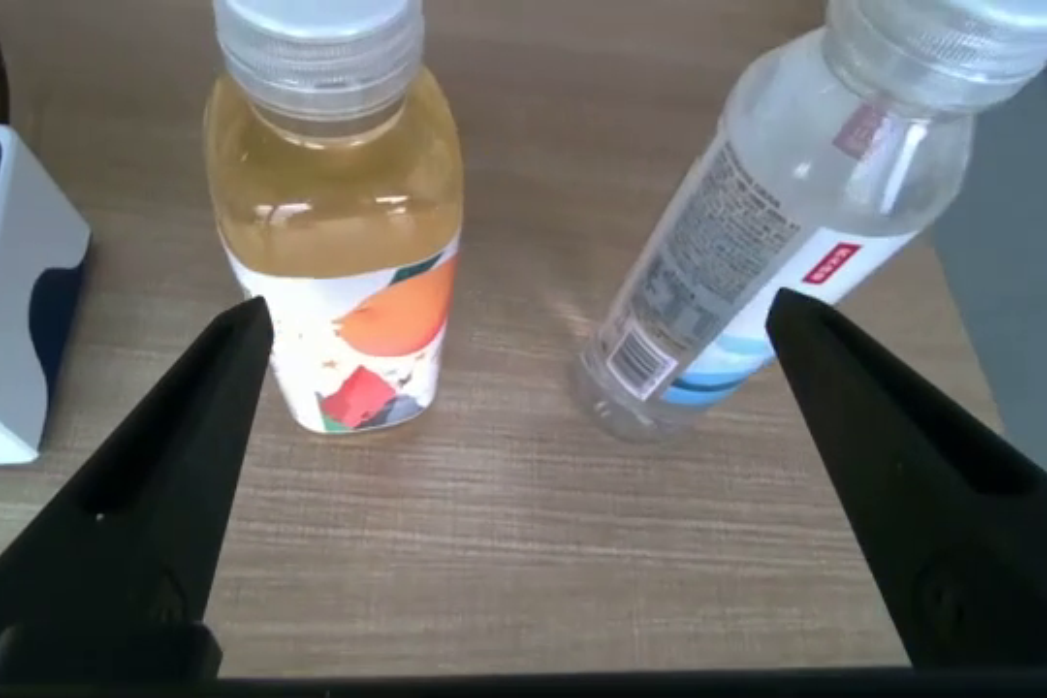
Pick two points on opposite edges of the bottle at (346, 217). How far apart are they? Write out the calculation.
Real span ≈ 5.8 cm
Edges: (218, 217), (460, 217)
Span in pixels = 460 − 218 = 242 px
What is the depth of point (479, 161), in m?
0.345
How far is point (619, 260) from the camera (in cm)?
32.8
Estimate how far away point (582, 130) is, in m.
0.366
